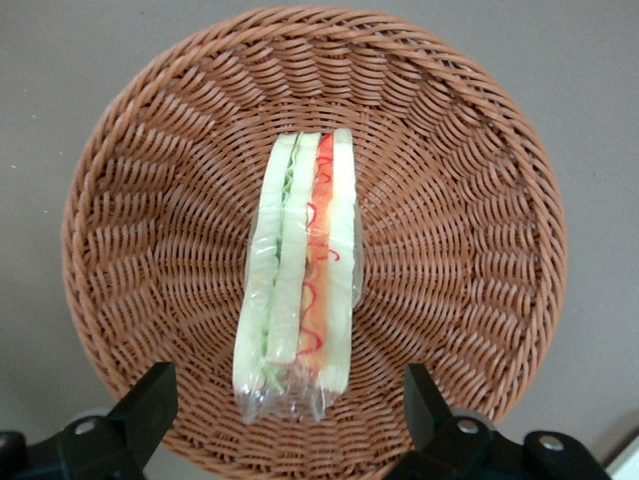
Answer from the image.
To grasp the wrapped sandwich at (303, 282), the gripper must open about 5 centimeters.
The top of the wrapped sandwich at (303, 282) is 13 centimeters above the table.
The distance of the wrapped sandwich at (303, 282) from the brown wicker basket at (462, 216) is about 14 centimeters.
